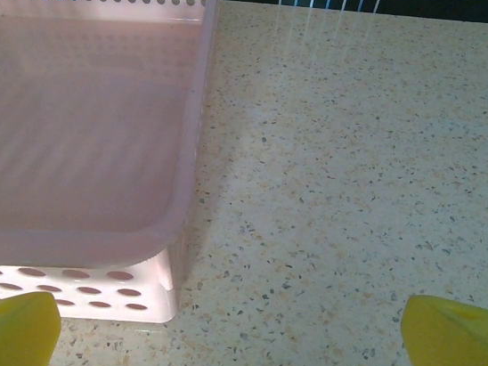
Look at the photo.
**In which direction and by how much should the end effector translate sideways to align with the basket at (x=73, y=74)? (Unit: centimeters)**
left by 13.1 centimeters

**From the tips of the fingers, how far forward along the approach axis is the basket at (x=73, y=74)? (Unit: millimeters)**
around 228 millimeters

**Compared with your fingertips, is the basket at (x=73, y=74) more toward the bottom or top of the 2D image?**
top

